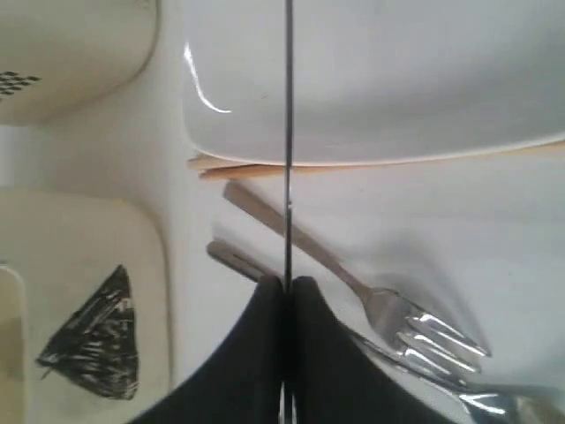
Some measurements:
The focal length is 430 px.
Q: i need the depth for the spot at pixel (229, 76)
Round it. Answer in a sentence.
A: From the lens, the spot at pixel (229, 76) is about 10 inches away.
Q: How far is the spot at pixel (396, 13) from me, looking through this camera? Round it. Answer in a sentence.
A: Measured from the camera, the spot at pixel (396, 13) is 8 inches away.
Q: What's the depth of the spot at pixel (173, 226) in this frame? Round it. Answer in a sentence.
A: The distance between the lens and the spot at pixel (173, 226) is 12 inches.
